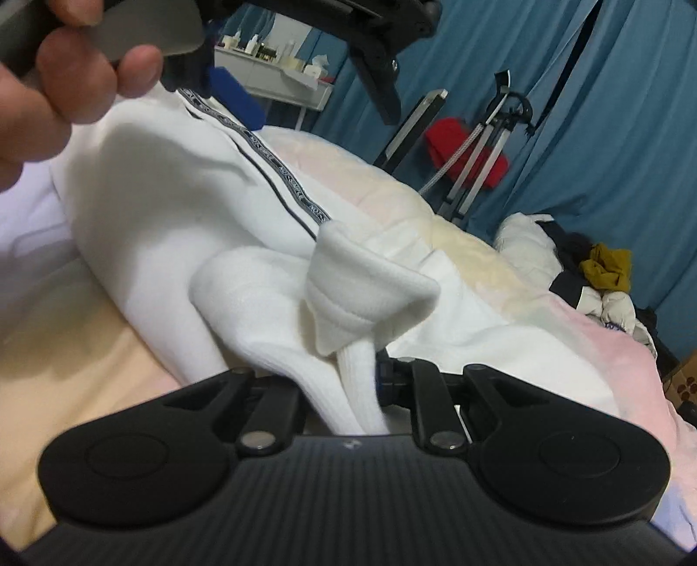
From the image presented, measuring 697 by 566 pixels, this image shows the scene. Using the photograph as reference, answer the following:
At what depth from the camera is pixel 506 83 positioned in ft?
3.43

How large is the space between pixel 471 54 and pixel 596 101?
2.202 ft

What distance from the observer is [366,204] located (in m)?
0.43

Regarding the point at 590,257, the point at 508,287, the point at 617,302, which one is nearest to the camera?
the point at 508,287

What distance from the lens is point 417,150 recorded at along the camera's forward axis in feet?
4.99

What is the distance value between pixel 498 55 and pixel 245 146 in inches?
61.14

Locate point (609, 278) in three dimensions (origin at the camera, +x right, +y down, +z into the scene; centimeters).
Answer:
(92.1, 2.8, 89.9)

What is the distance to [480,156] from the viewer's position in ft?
4.29

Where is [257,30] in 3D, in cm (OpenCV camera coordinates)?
(-53.0, -132.2, 135.0)

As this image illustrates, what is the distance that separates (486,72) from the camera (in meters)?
1.29

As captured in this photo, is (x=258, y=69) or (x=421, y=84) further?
(x=421, y=84)

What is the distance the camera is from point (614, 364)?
1.205 feet

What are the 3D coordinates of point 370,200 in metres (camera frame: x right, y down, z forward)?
(0.024, -0.101, 0.455)

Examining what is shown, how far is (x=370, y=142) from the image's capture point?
1690 mm

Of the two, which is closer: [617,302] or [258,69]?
[617,302]

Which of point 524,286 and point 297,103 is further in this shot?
point 297,103

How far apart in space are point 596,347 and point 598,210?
3.871 feet

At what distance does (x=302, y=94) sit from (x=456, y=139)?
805 millimetres

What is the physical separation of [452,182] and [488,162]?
0.28m

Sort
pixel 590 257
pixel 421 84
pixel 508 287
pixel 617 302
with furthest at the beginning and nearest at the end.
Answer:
pixel 421 84
pixel 590 257
pixel 617 302
pixel 508 287

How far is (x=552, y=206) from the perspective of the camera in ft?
4.27

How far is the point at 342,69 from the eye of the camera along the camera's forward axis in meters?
1.64

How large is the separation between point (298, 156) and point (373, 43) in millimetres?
366
